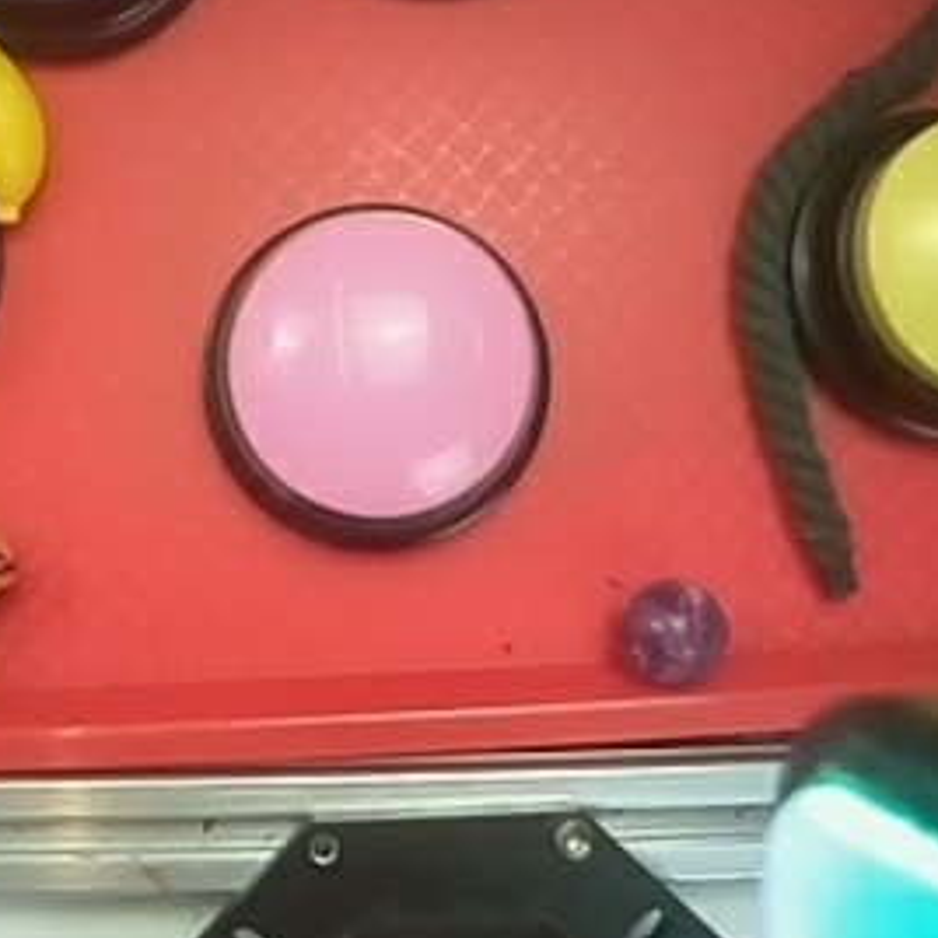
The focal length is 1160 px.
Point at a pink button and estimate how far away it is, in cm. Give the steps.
Pixel: (379, 351)
Edges: (376, 208), (376, 544)
Apparent span = 544 − 208 = 336 px
True span ≈ 8.2 cm
Distance from the camera = focal length × true span ÷ apparent span = 1160 × 8.2 ÷ 336 = 28.3 cm
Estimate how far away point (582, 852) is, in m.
0.276
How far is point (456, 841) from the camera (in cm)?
28.0
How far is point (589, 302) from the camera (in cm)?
30.6
